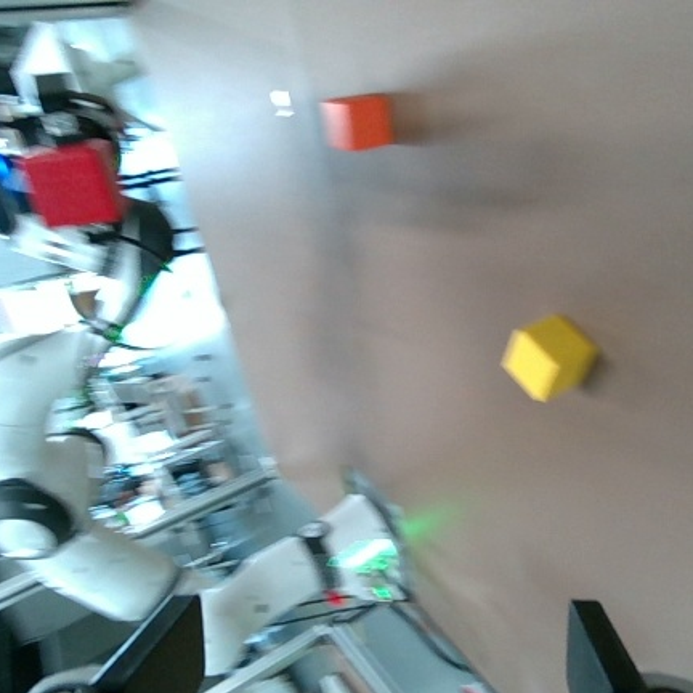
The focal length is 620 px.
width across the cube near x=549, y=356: 7 cm
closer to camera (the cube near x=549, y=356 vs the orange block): The cube
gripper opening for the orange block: 7 cm
